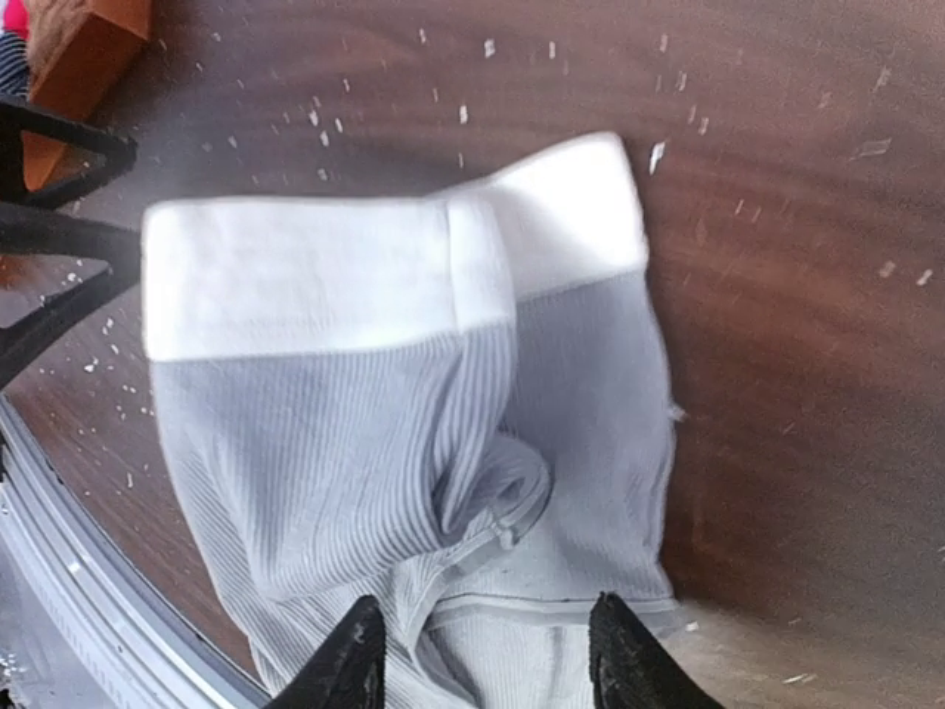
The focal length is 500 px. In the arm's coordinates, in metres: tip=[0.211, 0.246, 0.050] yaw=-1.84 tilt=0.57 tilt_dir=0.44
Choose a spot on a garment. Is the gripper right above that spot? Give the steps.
Garment: at (411, 392)
Going straight down, the gripper lands at: (544, 549)
Offset right in the picture ≈ -0.022 m
Offset up in the picture ≈ 0.046 m
Picture right, in the arm's axes = (cos(yaw), sin(yaw)) = (cos(-1.84), sin(-1.84)) = (-0.266, -0.964)
Picture up, in the arm's axes = (-sin(yaw), cos(yaw)) = (0.964, -0.266)
Move = offset right · picture right + offset up · picture up = -0.022 · (-0.266, -0.964) + 0.046 · (0.964, -0.266) = (0.050, 0.009) m
Goal = tip + move = (0.211, 0.246) + (0.050, 0.009) = (0.261, 0.255) m
Length of the move = √(0.050² + 0.009²) = 0.051 m
Lined up (within 0.02 m)? 0.051 ≥ 0.02, so no
